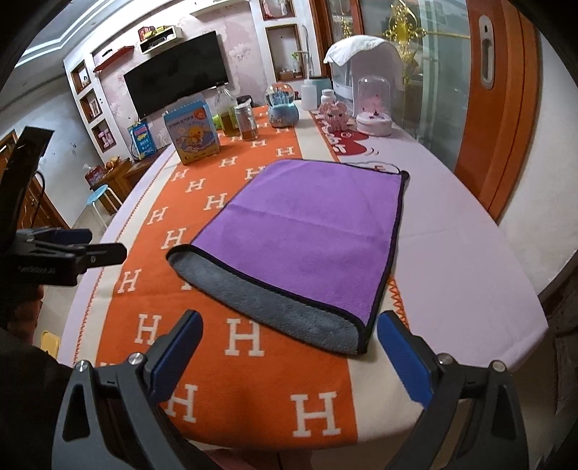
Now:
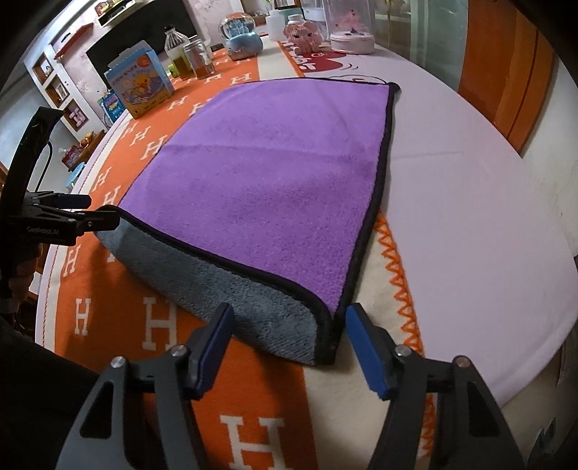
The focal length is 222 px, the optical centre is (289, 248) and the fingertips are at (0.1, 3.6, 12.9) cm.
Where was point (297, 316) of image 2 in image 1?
[346, 328]
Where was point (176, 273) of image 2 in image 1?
[263, 303]
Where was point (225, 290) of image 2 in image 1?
[301, 314]
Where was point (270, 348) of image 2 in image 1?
[330, 346]
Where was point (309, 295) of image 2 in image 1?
[353, 317]
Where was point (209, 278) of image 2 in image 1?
[289, 307]
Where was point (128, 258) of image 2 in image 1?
[214, 289]
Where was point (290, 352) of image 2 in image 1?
[343, 347]
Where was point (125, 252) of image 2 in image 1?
[209, 284]
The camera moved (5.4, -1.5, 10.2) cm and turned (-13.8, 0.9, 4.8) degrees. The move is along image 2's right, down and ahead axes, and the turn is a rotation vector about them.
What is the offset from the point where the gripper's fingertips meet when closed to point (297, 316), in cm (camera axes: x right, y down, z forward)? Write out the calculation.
In image 1: (346, 328)
Lens distortion: too large to triangulate
Depth by eye ≈ 11.9 cm
Right of the camera = (x - centre x) * depth / focal length = (297 - 289) * 11.9 / 222 = 0.4 cm
Down from the camera = (y - centre y) * depth / focal length = (316 - 248) * 11.9 / 222 = 3.6 cm
From the fingertips = (right, down, depth) - fingertips = (0.4, 3.6, 11.9) - (0.1, 3.6, 12.9) = (0.3, 0.0, -1.0) cm
Between the fingers? yes
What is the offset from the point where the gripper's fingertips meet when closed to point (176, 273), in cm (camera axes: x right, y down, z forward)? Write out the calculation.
In image 1: (263, 303)
Lens distortion: too large to triangulate
Depth by eye ≈ 15.1 cm
Right of the camera ≈ -8.5 cm
Down from the camera ≈ 1.9 cm
From the fingertips = (right, down, depth) - fingertips = (-8.5, 1.9, 15.1) - (0.1, 3.6, 12.9) = (-8.6, -1.7, 2.2) cm
Between the fingers? no
